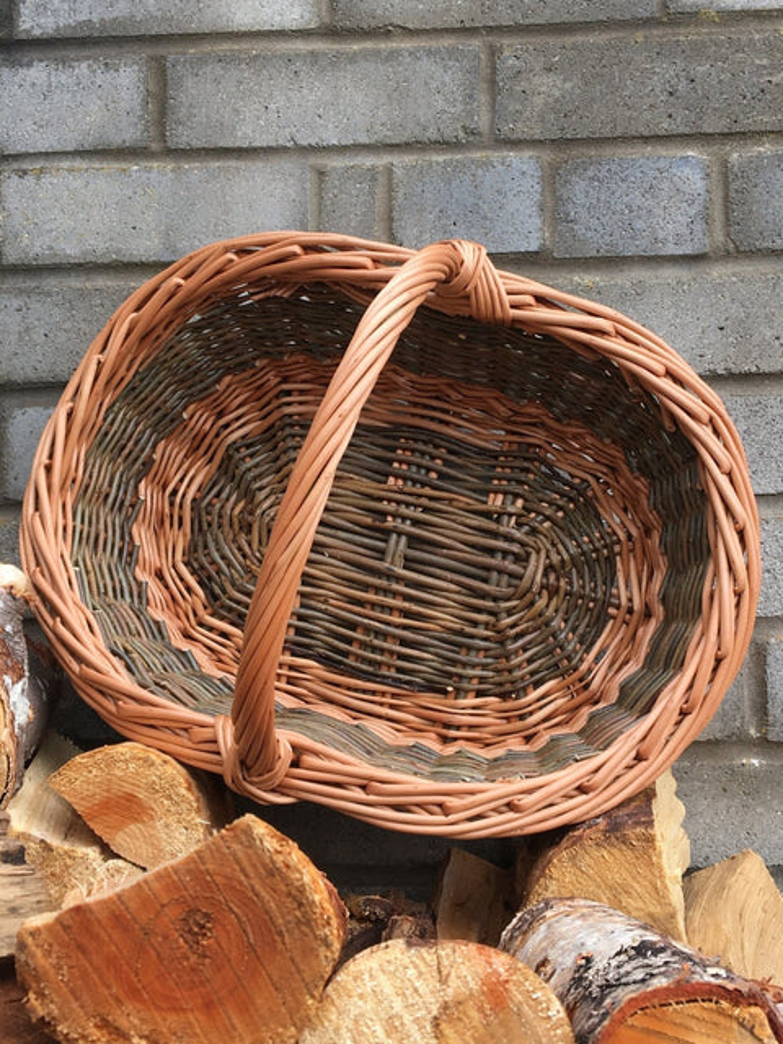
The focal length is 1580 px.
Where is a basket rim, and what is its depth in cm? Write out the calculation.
Position in the image: (446, 297)
Edge pixels: (41, 454), (752, 604)
Span in pixels = √((752 - 41)² + (604 - 454)²) = 727 px
Real span ≈ 42.6 cm
Distance = focal length · real span / span in pixels = 1580 · 42.6 / 727 = 92.6 cm
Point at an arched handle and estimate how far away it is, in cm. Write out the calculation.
Position in the image: (315, 480)
Edge pixels: (227, 774), (437, 245)
Span in pixels = √((437 - 227)² + (774 - 245)²) = 569 px
Real span ≈ 29.3 cm
Distance = focal length · real span / span in pixels = 1580 · 29.3 / 569 = 81.4 cm
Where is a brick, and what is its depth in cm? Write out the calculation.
Position in the image: (335, 88)
Edge pixels: (168, 101), (475, 92)
Span in pixels = √((475 - 168)² + (101 - 92)²) = 307 px
Real span ≈ 22.2 cm
Distance = focal length · real span / span in pixels = 1580 · 22.2 / 307 = 114.3 cm
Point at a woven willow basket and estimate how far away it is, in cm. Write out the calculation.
Position in the image: (393, 532)
Edge pixels: (41, 454), (752, 617)
Span in pixels = √((752 - 41)² + (617 - 454)²) = 729 px
Real span ≈ 47.2 cm
Distance = focal length · real span / span in pixels = 1580 · 47.2 / 729 = 102.3 cm
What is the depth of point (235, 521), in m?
1.086
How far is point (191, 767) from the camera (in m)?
0.885
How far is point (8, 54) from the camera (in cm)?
115.4
